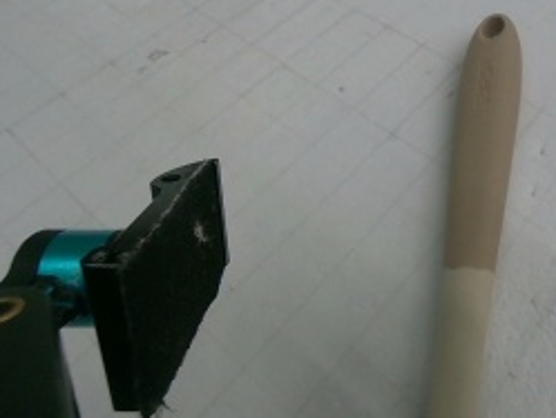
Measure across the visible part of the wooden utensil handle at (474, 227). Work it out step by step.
Actual size ≈ 1.9 cm
Edge pixels: (444, 223), (502, 231)
Size in the image = sqrt((502 - 444)^2 + (231 - 223)^2) = 59 px
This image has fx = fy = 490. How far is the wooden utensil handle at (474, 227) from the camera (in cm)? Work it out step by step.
Depth = focal length * actual size / size in the image = 490 * 1.9 / 59 = 15.8 cm
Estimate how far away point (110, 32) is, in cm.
22.2
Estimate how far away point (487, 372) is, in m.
0.14
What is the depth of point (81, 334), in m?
0.14
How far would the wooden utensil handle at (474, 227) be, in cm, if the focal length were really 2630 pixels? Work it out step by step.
Depth = focal length * actual size / size in the image = 2630 * 1.9 / 59 = 84.7 cm
